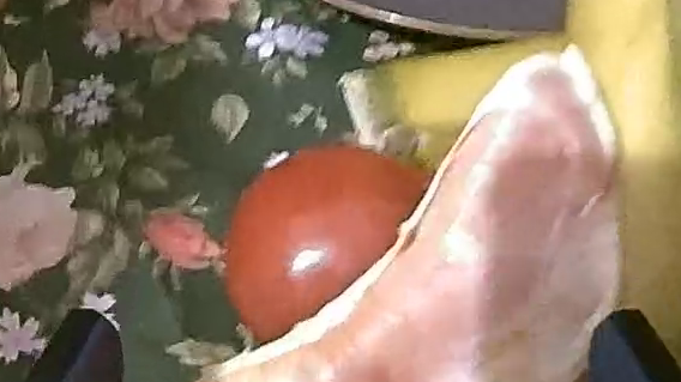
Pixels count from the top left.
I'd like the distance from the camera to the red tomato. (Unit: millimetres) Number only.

141

